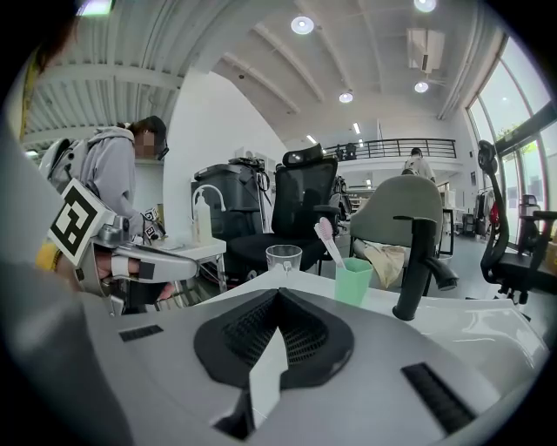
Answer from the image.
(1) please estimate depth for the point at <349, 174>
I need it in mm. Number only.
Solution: 4738
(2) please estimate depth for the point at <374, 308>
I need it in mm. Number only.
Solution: 195
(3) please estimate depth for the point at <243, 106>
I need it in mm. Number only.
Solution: 2187
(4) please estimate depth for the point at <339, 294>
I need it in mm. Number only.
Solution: 210
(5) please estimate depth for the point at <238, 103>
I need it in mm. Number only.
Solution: 2086
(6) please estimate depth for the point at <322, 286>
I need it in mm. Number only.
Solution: 293
